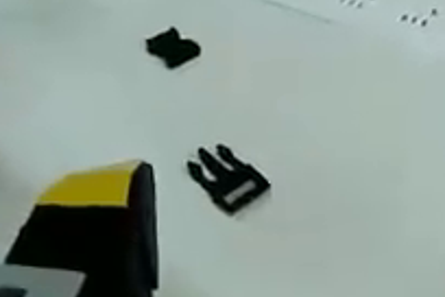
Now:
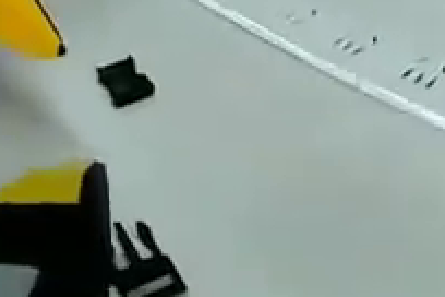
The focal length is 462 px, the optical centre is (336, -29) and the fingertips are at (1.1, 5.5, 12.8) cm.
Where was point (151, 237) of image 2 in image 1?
[231, 154]
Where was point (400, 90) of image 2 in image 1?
[398, 32]
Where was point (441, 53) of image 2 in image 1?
[429, 2]
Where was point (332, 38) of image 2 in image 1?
out of view
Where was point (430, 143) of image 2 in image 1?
[429, 78]
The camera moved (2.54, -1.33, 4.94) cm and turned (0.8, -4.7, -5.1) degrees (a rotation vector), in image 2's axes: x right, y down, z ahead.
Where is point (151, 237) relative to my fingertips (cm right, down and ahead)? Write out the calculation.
Match in image 1: (231, 154)
Lens distortion: too large to triangulate
Estimated depth ~ 12.2 cm
Right of the camera ~ -5.9 cm
Down from the camera ~ 8.6 cm
Offset = (right, down, depth) - fingertips = (-5.9, 8.6, 12.2) - (1.1, 5.5, 12.8) = (-7.0, 3.1, -0.6) cm
Between the fingers? no
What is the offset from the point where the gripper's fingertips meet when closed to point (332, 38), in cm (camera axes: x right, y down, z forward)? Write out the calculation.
Match in image 1: out of view, so can't triangulate
Estimated depth ~ 24.8 cm
Right of the camera = (x - centre x) * depth / focal length = (332 - 336) * 24.8 / 462 = -0.2 cm
Down from the camera = (y - centre y) * depth / focal length = (38 - (-29)) * 24.8 / 462 = 3.6 cm
Offset = (right, down, depth) - fingertips = (-0.2, 3.6, 24.8) - (1.1, 5.5, 12.8) = (-1.3, -1.9, 12.0) cm
Between the fingers? no
